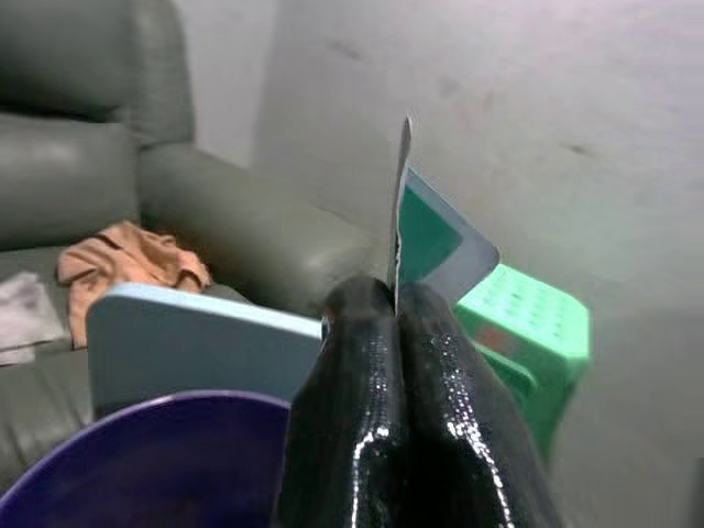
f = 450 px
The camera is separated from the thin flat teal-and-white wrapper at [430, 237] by 10.7 cm.
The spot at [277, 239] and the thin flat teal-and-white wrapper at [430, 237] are 71.7 cm apart.
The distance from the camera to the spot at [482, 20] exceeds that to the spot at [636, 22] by 14.2 cm.
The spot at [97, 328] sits 41.6 cm from the camera.
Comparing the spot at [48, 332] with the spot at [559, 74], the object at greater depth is the spot at [559, 74].
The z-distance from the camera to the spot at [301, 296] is 75.9 cm.
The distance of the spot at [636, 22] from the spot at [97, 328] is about 97.3 cm.
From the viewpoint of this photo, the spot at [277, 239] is 80.6 cm away.
